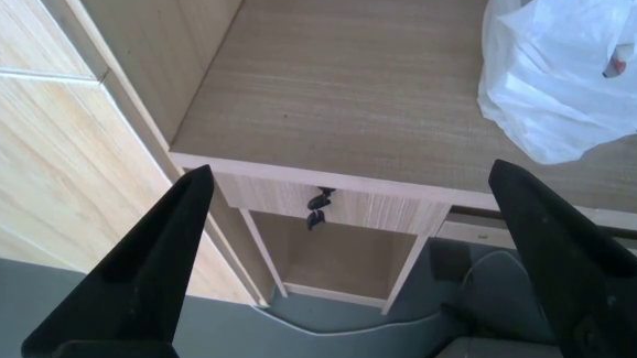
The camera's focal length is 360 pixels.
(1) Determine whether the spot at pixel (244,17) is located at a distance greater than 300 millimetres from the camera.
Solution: Yes.
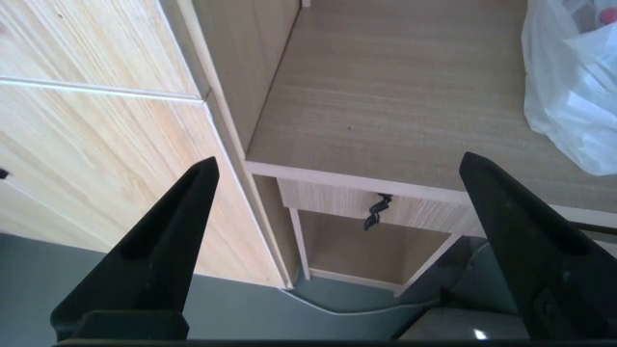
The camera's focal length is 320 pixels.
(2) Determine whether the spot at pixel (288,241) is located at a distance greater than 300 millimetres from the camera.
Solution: Yes.
